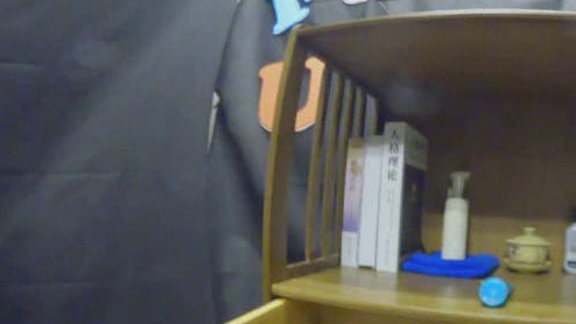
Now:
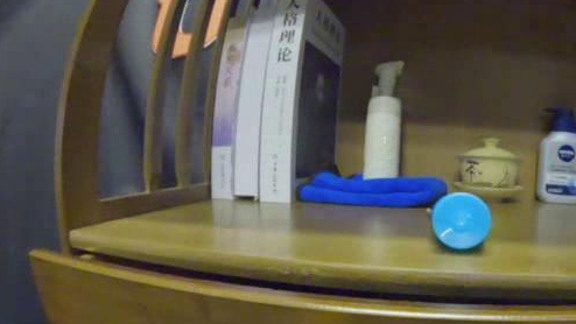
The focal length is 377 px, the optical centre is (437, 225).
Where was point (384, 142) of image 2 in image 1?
[456, 232]
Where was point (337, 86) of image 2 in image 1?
[423, 187]
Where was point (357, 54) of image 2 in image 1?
[437, 161]
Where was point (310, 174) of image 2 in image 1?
[408, 253]
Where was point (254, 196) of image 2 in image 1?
[372, 266]
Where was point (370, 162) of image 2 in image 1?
[446, 246]
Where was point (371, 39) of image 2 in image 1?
[446, 148]
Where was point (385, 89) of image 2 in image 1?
[457, 192]
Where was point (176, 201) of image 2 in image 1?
[321, 267]
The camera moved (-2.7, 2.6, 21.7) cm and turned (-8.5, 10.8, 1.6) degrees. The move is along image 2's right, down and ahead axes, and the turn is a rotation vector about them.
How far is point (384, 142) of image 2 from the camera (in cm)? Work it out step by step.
In image 1: (456, 232)
Lens distortion: too large to triangulate
Depth: about 44.6 cm
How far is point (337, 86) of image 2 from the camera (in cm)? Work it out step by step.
In image 1: (423, 187)
Lens distortion: too large to triangulate
Depth: about 45.9 cm
